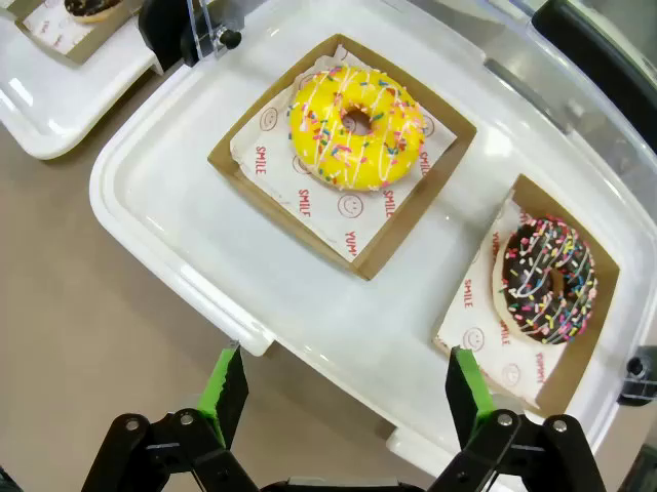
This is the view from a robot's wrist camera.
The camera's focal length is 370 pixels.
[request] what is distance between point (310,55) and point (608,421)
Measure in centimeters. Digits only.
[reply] 38.6
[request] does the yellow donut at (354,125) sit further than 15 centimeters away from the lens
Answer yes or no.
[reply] yes
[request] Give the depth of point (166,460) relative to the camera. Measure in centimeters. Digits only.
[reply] 9.4
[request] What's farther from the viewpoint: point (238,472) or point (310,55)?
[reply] point (310,55)
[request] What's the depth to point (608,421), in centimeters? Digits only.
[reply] 23.5
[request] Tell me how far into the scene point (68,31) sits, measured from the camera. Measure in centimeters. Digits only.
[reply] 25.0
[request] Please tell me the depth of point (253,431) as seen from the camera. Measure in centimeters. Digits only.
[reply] 23.2
